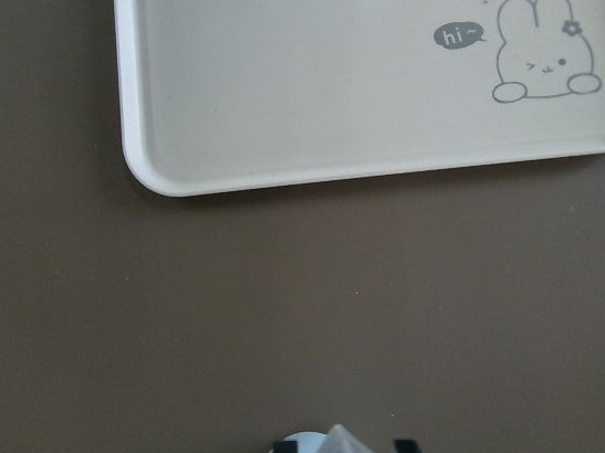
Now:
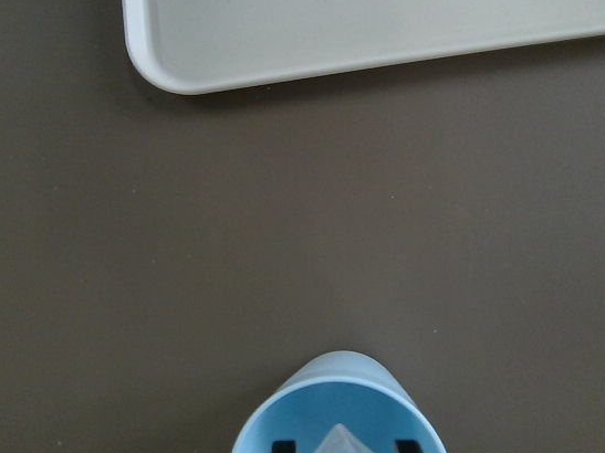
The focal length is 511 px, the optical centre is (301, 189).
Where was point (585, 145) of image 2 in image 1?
[525, 254]
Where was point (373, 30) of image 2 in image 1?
[342, 144]
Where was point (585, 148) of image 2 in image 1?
[525, 257]
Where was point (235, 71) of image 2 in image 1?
[219, 175]
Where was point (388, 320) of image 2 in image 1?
[349, 405]
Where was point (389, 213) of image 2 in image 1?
[352, 309]
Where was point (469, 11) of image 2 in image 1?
[426, 130]
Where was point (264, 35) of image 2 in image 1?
[246, 144]
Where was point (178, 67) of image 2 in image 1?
[169, 170]
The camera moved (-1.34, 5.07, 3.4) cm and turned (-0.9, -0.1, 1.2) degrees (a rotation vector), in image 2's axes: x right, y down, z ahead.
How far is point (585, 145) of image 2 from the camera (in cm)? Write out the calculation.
Same point in image 1: (525, 254)
Lens distortion: small
Without the rotation = (525, 254) rotated by (0.9, 0.1, -1.2) degrees = (527, 241)
Disparity in y = 241 - 145 = 96 px
Pixels from centre = 241 - 189 = 52 px
Depth = (focal length · move down - pixels from centre · move ahead) / disparity = (511 · 5.07 - 52 · 3.4) / 96 = (2590.77 - 176.8) / 96 = 2413.97 / 96 = 25.1 cm
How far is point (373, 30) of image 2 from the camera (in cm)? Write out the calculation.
Same point in image 1: (342, 144)
Lens distortion: small
Without the rotation = (342, 144) rotated by (0.9, 0.1, -1.2) degrees = (342, 135)
Disparity in y = 135 - 30 = 105 px
Pixels from centre = 135 - 189 = -54 px
Depth = (focal length · move down - pixels from centre · move ahead) / disparity = (511 · 5.07 - (-54) · 3.4) / 105 = (2590.77 - (-183.6)) / 105 = 2774.37 / 105 = 26.4 cm
